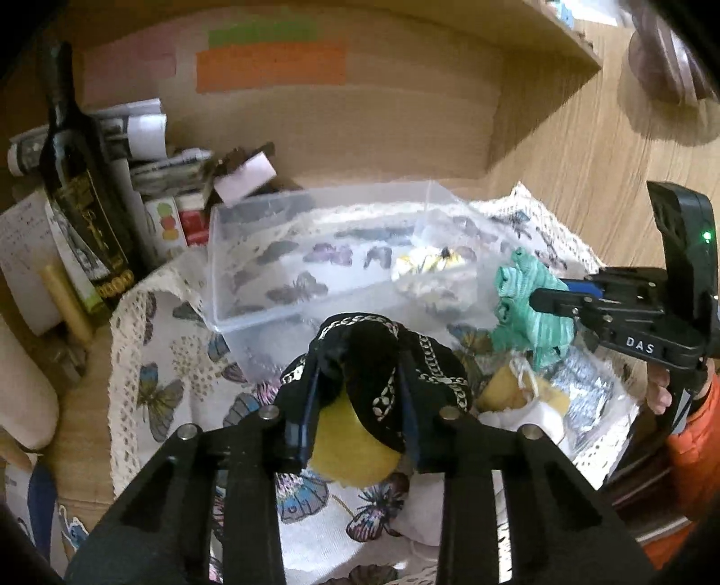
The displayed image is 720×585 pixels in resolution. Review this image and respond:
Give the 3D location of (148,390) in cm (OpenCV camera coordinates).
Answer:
(-16.3, 7.7, 15.7)

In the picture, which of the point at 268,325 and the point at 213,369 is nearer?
the point at 268,325

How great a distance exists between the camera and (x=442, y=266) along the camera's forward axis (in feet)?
0.903

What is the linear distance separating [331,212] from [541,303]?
0.243m

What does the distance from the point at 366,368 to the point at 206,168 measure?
27.0 centimetres

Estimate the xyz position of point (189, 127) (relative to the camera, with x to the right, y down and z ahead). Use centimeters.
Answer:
(-22.6, -21.6, 26.6)

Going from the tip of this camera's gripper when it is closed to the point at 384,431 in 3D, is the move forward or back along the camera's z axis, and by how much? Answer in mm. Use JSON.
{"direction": "back", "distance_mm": 35}

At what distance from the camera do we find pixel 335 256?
0.311 metres

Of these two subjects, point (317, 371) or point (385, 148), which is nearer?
point (317, 371)

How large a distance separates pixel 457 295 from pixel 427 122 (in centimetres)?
34.6

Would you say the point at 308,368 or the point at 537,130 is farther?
the point at 537,130

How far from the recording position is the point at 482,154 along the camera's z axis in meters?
0.478

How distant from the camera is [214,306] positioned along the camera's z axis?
0.140 metres

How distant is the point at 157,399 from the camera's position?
15.4 cm

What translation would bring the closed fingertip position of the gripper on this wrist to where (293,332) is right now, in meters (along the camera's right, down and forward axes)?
(-0.039, -0.010, 0.029)

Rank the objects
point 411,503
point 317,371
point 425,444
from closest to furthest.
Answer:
1. point 425,444
2. point 317,371
3. point 411,503

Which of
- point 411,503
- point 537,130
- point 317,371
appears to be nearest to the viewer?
point 317,371

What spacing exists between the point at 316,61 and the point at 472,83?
0.933 feet

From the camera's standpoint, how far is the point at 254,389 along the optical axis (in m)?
0.178

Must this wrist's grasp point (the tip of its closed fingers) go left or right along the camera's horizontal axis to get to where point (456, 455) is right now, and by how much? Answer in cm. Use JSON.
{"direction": "right", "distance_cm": 2.5}

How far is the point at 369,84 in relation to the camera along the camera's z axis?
326mm

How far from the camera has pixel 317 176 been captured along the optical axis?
1.297ft

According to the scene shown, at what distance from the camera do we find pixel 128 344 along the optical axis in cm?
17.7

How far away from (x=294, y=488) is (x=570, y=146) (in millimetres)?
548

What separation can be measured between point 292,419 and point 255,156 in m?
0.301

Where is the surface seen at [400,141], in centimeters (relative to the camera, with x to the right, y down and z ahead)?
(6.7, -24.6, 40.7)

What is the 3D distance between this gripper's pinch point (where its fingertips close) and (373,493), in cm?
8.5
